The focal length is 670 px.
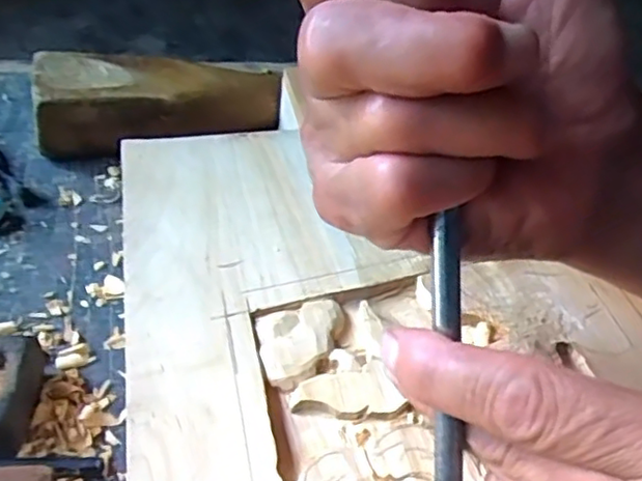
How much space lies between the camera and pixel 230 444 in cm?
23.5

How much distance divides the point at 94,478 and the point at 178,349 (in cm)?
6.9

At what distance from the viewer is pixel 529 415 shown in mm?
168

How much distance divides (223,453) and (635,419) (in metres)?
0.133

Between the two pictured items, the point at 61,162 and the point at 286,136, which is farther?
the point at 61,162

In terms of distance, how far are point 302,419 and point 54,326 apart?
150 mm

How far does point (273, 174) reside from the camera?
13.95 inches

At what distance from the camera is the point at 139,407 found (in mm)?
240

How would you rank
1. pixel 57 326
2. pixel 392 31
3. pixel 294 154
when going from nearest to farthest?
1. pixel 392 31
2. pixel 57 326
3. pixel 294 154

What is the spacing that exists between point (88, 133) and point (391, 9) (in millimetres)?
310

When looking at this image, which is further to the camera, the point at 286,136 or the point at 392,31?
the point at 286,136

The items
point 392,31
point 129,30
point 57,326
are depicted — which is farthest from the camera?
point 129,30

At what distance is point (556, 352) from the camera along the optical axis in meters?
0.284

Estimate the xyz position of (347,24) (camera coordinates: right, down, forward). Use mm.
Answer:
(6, -50, 155)

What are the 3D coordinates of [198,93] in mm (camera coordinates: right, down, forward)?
(-80, -95, 432)

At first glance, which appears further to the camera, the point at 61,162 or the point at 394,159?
the point at 61,162

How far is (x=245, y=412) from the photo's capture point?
24.5 centimetres

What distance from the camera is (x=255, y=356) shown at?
264 mm

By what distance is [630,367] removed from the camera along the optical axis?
28.4 cm

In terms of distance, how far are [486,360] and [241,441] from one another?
0.100 meters

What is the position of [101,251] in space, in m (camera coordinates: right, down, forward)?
(-0.125, 0.006, 0.375)

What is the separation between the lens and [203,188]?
0.338m

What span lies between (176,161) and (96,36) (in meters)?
1.257
